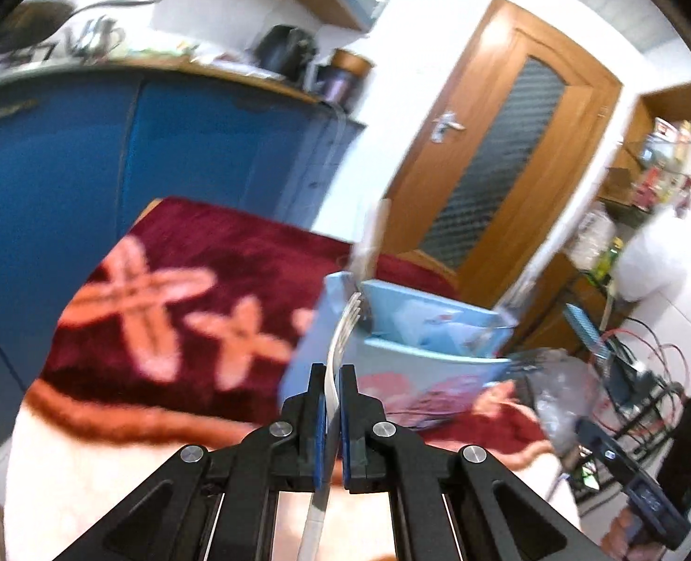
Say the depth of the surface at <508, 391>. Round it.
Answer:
roughly 37 centimetres
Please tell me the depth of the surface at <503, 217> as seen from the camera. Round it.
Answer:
roughly 130 centimetres
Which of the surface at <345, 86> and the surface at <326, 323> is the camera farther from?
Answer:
the surface at <345, 86>
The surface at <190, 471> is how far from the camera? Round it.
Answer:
roughly 5 centimetres
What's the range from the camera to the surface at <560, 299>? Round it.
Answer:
roughly 57 centimetres
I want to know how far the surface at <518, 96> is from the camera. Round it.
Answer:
roughly 101 centimetres
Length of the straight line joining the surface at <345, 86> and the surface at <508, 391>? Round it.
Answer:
roughly 135 centimetres
